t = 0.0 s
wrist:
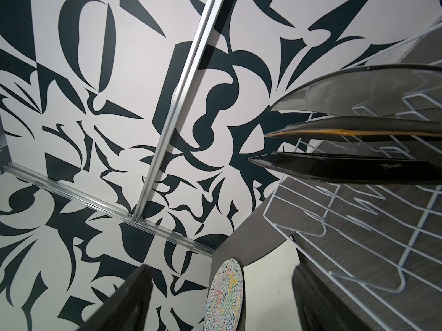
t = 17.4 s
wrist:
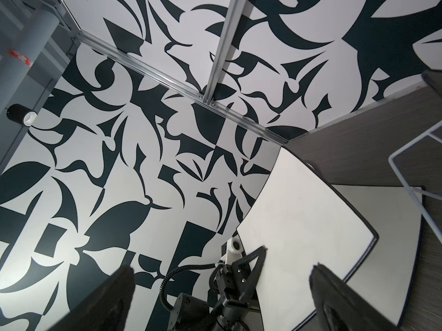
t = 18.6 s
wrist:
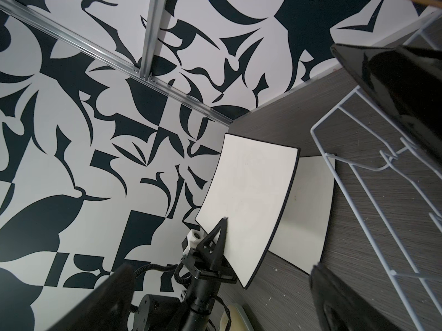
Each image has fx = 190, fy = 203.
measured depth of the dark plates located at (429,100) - 11.3 centimetres
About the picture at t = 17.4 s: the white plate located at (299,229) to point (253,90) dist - 49.9 centimetres
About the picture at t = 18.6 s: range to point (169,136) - 78.6 centimetres
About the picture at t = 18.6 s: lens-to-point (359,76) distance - 13.9 centimetres
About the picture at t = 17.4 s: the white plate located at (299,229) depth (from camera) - 28.3 centimetres
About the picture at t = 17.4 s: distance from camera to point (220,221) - 78.9 centimetres
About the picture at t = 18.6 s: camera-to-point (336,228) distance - 32.5 centimetres
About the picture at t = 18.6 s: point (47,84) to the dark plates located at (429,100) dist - 86.9 centimetres
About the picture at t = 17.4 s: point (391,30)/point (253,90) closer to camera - point (391,30)
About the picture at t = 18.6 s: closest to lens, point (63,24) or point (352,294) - point (352,294)
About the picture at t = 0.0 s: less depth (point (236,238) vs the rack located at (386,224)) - the rack located at (386,224)
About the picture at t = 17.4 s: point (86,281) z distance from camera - 64.7 centimetres
